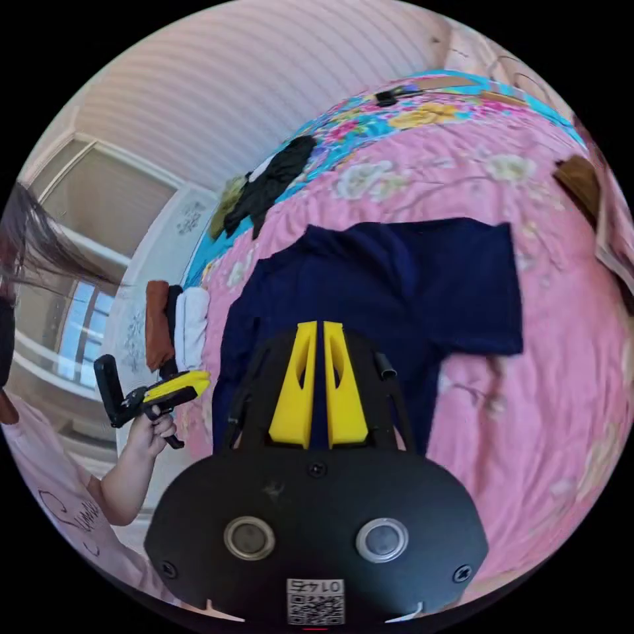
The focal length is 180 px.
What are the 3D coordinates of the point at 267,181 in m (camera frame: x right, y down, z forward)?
(-0.201, -0.554, 0.583)

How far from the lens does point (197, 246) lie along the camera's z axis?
1183mm

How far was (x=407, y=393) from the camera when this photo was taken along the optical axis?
15.1cm

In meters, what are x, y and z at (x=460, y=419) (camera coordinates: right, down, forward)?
(0.122, 0.081, 0.117)

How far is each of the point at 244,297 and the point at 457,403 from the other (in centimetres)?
41.5

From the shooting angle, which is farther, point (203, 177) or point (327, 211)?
point (203, 177)

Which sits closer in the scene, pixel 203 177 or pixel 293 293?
pixel 293 293

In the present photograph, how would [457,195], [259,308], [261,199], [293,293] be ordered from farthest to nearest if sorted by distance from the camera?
[261,199], [259,308], [293,293], [457,195]

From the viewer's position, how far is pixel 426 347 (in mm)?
154

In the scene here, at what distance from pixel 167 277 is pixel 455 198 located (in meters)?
1.504

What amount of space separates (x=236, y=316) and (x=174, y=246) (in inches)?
48.38

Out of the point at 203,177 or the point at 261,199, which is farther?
the point at 203,177

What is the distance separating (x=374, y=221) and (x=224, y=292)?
1.494ft

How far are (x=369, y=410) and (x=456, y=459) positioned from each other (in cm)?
13.5

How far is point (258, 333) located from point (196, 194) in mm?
1730

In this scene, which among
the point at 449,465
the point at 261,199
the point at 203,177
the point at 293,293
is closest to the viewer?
the point at 449,465

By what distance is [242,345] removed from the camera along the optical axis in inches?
13.86

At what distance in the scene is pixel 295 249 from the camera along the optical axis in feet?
1.057

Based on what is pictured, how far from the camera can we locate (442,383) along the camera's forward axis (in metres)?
0.137

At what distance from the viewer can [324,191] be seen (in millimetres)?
328

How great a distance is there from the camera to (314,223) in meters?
0.316

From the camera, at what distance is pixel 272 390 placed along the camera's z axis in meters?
0.074

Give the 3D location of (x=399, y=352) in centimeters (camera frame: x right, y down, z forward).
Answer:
(7.9, 2.8, 16.7)
